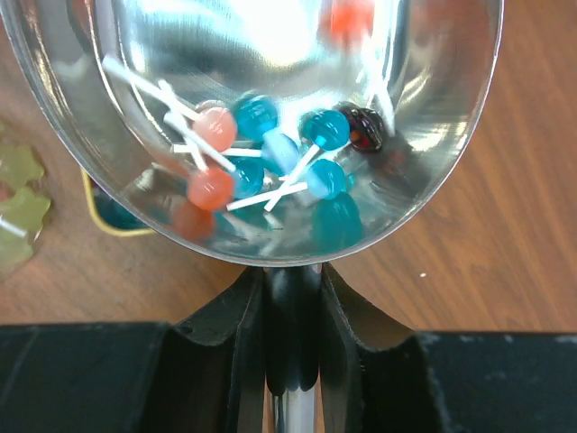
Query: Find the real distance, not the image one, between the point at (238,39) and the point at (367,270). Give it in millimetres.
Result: 149 millimetres or so.
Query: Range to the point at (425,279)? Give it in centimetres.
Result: The point at (425,279) sits about 23.0 centimetres away.
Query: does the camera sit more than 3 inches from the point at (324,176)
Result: yes
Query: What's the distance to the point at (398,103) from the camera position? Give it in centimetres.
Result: Roughly 12.7 centimetres from the viewpoint.
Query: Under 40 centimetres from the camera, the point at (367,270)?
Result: yes
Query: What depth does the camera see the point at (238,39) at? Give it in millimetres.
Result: Approximately 116 millimetres.
